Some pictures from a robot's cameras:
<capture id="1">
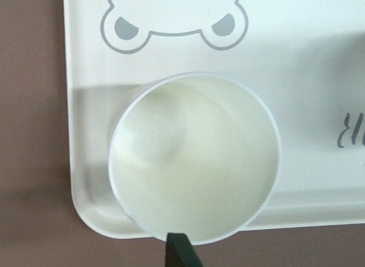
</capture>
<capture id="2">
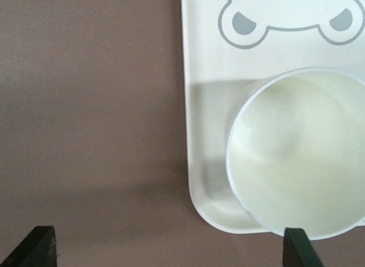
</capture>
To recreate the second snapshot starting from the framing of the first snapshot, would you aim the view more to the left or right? left
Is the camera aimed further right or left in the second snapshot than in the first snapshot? left
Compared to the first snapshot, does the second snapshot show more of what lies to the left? yes
